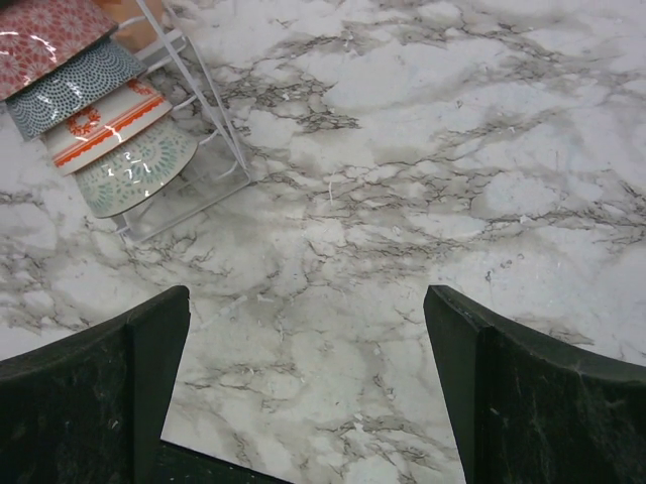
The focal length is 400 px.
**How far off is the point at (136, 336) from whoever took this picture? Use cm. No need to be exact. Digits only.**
10

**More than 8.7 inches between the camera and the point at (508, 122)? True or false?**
True.

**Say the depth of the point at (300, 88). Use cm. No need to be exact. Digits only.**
44

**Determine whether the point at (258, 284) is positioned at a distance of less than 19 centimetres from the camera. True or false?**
False.

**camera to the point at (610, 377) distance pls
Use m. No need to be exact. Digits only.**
0.06

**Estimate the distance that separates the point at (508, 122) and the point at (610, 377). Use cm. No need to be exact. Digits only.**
39

